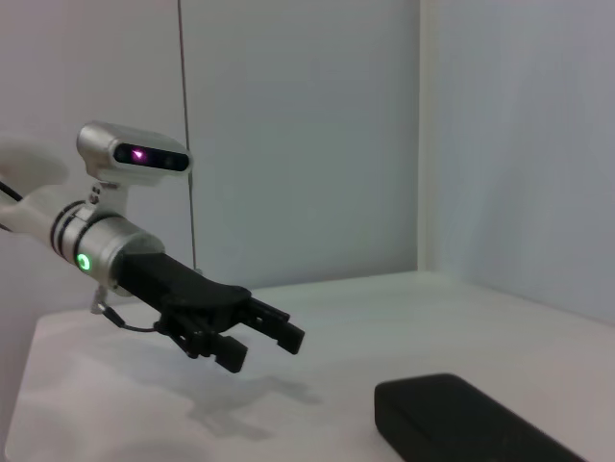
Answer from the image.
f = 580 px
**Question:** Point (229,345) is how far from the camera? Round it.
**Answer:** 0.40 metres

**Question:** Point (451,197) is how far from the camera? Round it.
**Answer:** 0.87 metres

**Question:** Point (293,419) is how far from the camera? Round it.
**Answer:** 0.46 metres

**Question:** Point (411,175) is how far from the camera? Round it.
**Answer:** 0.93 metres

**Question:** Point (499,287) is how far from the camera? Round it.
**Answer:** 0.80 metres

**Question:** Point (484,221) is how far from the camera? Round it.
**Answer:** 0.81 metres

